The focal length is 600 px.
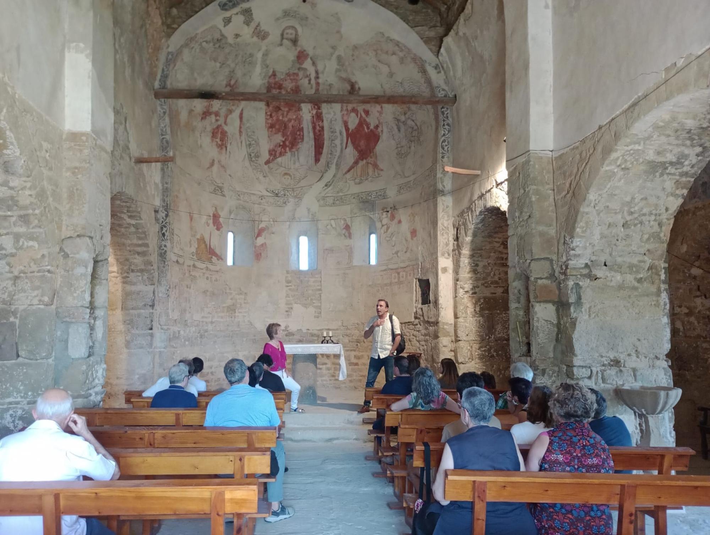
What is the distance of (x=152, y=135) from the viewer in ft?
35.7

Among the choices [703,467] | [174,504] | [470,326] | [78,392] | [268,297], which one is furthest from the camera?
[268,297]

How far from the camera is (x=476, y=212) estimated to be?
1033 centimetres

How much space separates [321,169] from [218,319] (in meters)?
4.42

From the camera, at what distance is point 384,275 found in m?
13.9

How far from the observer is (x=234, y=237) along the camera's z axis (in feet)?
46.9

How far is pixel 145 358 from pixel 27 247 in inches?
183

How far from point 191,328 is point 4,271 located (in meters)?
6.08

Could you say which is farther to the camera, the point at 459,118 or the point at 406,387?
the point at 459,118

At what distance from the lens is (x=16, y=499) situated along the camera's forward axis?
2.91 m

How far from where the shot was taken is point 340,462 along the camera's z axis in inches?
268

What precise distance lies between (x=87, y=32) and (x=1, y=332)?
3.61 metres

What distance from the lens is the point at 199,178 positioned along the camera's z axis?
12820mm

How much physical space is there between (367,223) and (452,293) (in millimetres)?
3525

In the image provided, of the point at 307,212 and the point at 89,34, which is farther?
the point at 307,212

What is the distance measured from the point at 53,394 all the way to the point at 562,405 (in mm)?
2846

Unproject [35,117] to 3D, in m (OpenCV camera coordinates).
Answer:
(-3.31, -1.55, 6.27)

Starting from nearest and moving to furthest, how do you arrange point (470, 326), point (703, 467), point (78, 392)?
point (78, 392) < point (703, 467) < point (470, 326)

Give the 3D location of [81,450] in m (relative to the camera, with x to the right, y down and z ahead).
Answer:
(-1.46, 0.98, 3.22)

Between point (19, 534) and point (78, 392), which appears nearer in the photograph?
point (19, 534)

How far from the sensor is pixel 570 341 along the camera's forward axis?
6703mm

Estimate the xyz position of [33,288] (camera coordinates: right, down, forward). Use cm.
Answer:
(-350, 23, 657)

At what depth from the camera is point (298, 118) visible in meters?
14.4
